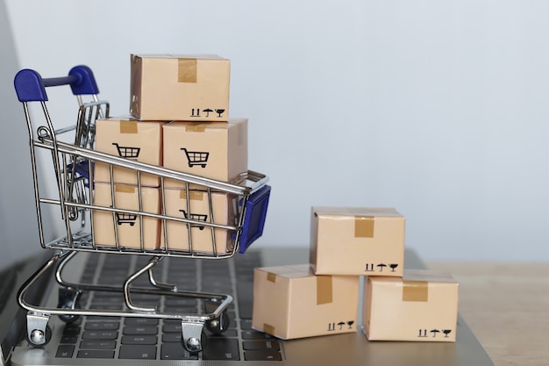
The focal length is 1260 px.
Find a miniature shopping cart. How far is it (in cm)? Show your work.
Position in the image: (85, 208)
Opposite edges: (14, 82), (227, 316)
Apparent span = √((227 - 14)² + (316 - 82)²) = 316 px
Actual span ≈ 13.3 cm
Depth = focal length · actual span / apparent span = 1260 · 13.3 / 316 = 53.0 cm
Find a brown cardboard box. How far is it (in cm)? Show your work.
Position in the image: (303, 302)
Opposite edges: (253, 298), (357, 306)
Apparent span = √((357 - 253)² + (306 - 298)²) = 104 px
Actual span ≈ 4.5 cm
Depth = focal length · actual span / apparent span = 1260 · 4.5 / 104 = 54.5 cm
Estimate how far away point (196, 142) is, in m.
0.517
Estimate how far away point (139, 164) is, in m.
0.510
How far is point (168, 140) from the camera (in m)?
0.518
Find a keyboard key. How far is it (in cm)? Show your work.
Position in the image: (175, 352)
Opposite edges: (160, 349), (197, 356)
Apparent span = √((197 - 160)² + (356 - 349)²) = 38 px
Actual span ≈ 1.5 cm
Depth = focal length · actual span / apparent span = 1260 · 1.5 / 38 = 49.7 cm
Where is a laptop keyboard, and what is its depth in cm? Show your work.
Position in the image: (167, 329)
Opposite edges: (65, 326), (251, 310)
Apparent span = √((251 - 65)² + (326 - 310)²) = 187 px
Actual span ≈ 8.1 cm
Depth = focal length · actual span / apparent span = 1260 · 8.1 / 187 = 54.6 cm
